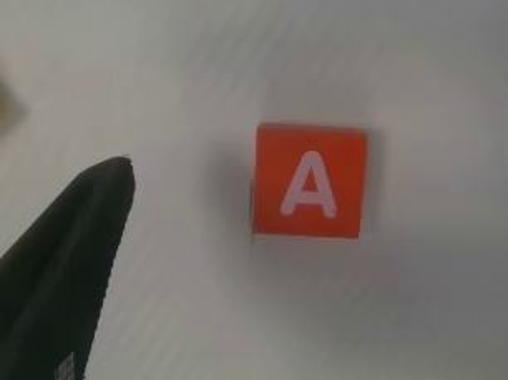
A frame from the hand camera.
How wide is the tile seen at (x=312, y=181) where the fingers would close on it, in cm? ~2.9 cm
